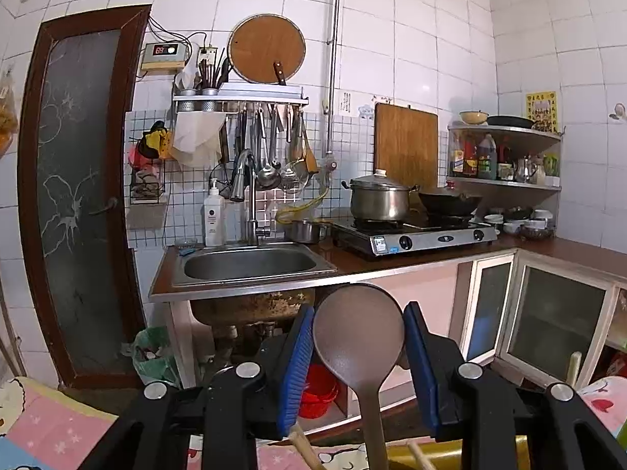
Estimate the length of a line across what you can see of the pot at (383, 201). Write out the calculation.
Real size ≈ 21.9 cm
Edge pixels: (379, 169), (379, 221)
Size in pixels = 221 − 169 = 52 px
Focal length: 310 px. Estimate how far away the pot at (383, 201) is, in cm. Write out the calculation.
Distance = focal length × real size ÷ size in pixels = 310 × 21.9 ÷ 52 = 130.6 cm
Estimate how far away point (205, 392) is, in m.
0.070
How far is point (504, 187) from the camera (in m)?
1.981
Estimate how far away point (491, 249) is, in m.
1.354
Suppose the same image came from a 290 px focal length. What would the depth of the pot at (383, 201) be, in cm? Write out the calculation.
Distance = focal length × real size ÷ size in pixels = 290 × 21.9 ÷ 52 = 122.1 cm
